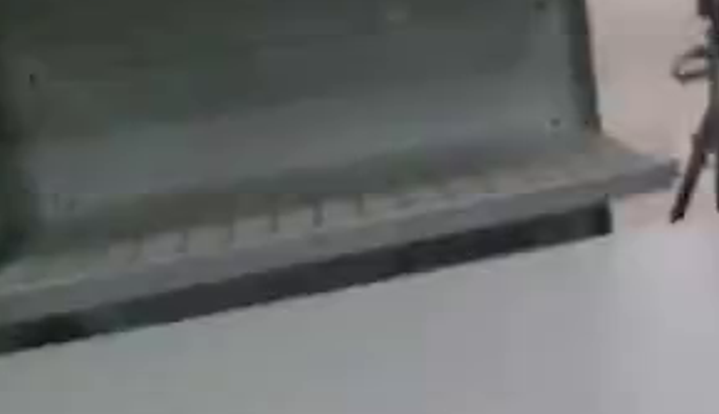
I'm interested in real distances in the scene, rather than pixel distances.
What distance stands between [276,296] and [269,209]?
230 mm

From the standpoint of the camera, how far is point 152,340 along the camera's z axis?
579 mm

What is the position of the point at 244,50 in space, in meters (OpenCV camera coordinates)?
(-0.166, -0.232, 1.316)

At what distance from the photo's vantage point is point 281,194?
124.5 centimetres

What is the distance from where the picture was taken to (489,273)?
0.58 m

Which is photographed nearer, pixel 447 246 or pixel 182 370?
pixel 182 370

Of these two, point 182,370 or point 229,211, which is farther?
point 229,211

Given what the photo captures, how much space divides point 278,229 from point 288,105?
323mm

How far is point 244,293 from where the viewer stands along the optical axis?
1339mm

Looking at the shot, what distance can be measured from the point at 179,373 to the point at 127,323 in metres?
0.86

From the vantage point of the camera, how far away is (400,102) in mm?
1352

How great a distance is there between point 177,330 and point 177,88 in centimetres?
78.4

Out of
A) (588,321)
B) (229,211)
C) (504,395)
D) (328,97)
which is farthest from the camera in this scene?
(328,97)

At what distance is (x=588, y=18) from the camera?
1.35 meters

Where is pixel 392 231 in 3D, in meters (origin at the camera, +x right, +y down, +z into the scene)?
(0.045, 0.032, 1.037)

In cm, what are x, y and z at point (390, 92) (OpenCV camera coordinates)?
(5.5, -18.0, 134.8)

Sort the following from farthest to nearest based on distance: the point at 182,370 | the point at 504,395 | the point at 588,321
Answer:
the point at 182,370 → the point at 588,321 → the point at 504,395

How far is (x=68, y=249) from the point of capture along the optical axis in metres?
1.15

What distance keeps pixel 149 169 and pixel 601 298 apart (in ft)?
3.14

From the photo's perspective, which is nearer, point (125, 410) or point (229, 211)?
point (125, 410)

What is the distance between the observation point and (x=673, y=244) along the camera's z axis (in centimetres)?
57.2

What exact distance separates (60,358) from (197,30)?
80.8 cm

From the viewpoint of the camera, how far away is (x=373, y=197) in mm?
1153
